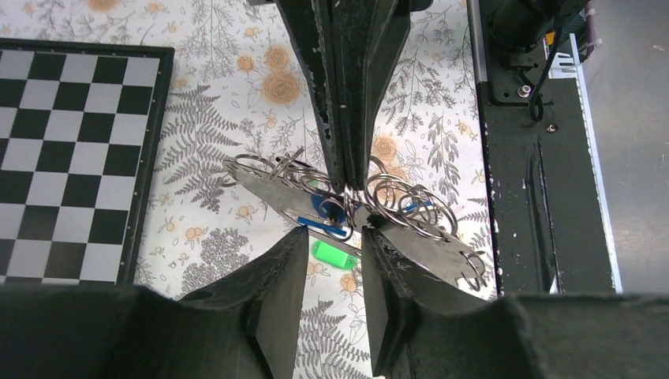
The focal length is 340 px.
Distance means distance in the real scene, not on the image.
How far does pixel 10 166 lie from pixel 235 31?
287mm

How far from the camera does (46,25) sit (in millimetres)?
420

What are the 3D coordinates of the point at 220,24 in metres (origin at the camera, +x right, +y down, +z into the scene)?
(-0.146, -0.213, 0.424)

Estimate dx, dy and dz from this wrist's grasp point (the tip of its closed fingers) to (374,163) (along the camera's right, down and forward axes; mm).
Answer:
(45, -53, 234)

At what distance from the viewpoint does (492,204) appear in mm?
375

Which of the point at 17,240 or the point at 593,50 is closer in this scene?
the point at 17,240

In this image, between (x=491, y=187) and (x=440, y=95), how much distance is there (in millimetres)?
125

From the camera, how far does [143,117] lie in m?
0.37

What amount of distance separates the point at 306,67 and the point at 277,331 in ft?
0.23

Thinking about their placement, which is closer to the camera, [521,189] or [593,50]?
[521,189]

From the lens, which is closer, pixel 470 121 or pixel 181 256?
pixel 181 256

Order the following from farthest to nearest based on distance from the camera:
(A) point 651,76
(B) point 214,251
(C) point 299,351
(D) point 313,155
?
(A) point 651,76 → (D) point 313,155 → (B) point 214,251 → (C) point 299,351

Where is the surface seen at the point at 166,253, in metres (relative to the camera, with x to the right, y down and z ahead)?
(-0.180, 0.063, 0.357)

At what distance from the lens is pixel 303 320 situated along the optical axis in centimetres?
34.4

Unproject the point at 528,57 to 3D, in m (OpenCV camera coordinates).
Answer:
(0.231, -0.163, 0.403)

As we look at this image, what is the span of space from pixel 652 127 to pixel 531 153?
153 mm

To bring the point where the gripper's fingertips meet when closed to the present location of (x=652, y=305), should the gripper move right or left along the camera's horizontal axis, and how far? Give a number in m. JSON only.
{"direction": "right", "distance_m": 0.033}

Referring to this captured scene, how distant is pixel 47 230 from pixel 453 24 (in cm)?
51.8

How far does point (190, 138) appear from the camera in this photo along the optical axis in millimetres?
388

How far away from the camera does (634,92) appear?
40.7 cm

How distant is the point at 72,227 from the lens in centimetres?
34.1

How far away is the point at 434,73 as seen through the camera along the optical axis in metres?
0.41

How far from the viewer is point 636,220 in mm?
370

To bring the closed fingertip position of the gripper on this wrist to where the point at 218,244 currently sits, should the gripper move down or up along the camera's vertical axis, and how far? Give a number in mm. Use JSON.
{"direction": "down", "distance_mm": 36}

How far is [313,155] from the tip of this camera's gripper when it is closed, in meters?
0.25

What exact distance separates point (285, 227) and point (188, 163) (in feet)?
0.44

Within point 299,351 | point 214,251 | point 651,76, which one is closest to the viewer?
point 299,351
